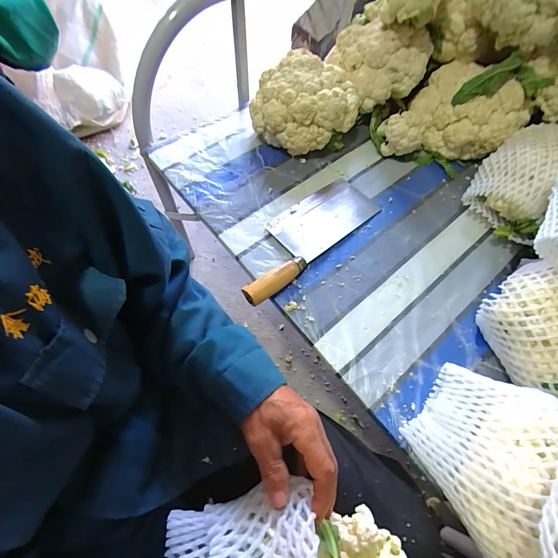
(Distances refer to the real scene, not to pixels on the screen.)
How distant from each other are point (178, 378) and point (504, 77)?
0.652 meters

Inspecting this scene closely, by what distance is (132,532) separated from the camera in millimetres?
294

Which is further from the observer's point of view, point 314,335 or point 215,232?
point 215,232

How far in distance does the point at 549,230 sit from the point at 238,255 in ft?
1.250

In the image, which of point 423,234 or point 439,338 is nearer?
point 439,338

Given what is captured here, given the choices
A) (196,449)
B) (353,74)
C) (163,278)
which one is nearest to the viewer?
(163,278)

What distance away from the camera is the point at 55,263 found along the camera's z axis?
0.738 ft

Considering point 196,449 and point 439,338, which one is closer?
point 196,449

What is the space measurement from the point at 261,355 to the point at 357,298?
18.9 cm

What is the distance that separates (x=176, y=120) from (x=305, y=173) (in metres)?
0.847

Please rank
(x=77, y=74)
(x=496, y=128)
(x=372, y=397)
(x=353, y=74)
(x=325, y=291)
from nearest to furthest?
(x=372, y=397) → (x=325, y=291) → (x=496, y=128) → (x=353, y=74) → (x=77, y=74)

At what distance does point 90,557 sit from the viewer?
0.278 m

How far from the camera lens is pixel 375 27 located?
1.803 ft

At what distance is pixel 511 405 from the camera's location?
1.079 ft

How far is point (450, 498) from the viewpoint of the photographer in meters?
0.324

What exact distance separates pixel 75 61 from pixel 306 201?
3.377 ft

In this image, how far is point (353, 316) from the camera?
445 millimetres

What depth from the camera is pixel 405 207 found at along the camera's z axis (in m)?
0.532

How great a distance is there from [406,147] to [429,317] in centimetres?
30.0

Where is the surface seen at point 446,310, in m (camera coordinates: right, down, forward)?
(0.242, 0.045, 0.449)

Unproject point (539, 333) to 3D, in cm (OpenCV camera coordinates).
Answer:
(29.2, 6.1, 35.0)

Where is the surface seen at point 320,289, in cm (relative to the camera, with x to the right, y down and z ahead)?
(6.2, 1.5, 46.4)

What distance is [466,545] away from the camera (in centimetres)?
61.4
